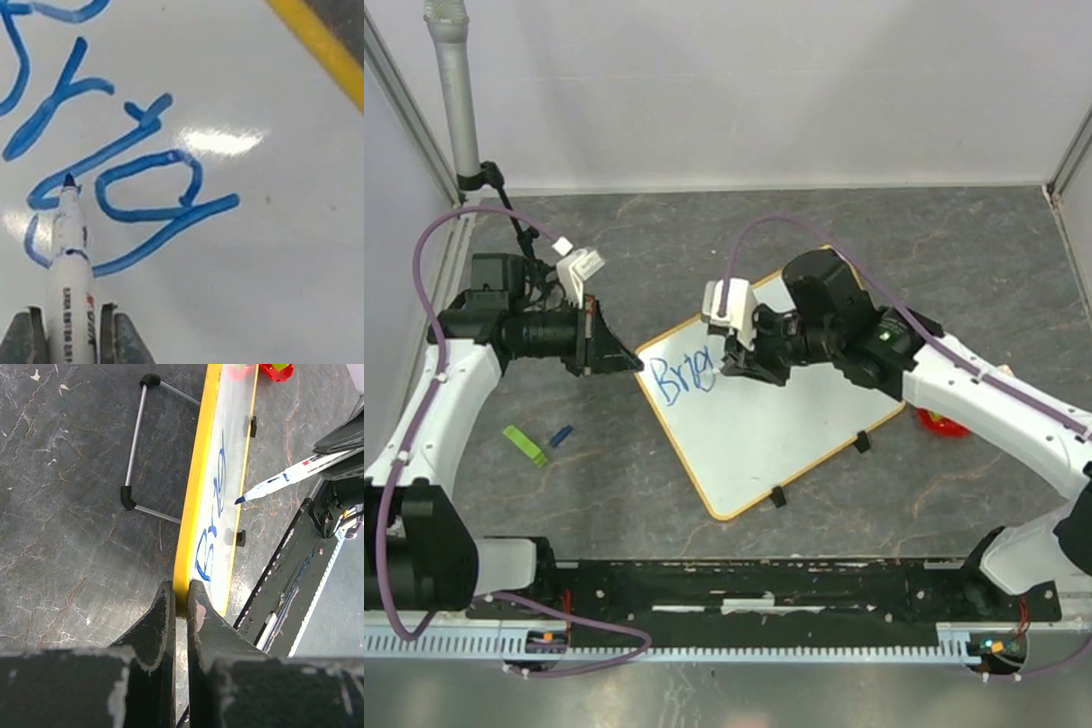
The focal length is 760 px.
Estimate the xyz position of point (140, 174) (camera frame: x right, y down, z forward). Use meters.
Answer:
(-0.012, -0.002, 0.201)

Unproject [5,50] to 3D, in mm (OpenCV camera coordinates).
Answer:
(-48, -35, 204)

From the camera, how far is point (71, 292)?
13.5cm

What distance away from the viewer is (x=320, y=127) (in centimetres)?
18.5

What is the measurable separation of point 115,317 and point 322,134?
0.08 metres

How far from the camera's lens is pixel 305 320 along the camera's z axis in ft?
0.65

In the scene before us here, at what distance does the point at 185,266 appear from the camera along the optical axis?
0.20 m

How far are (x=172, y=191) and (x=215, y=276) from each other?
1.00 inches

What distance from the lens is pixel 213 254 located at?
7.88 inches

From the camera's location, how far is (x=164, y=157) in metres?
0.20

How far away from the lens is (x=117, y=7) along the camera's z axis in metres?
0.19

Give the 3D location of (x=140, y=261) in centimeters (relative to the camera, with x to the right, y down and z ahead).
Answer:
(-1.2, 2.2, 20.6)

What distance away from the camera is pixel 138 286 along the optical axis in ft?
0.68

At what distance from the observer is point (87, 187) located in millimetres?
206
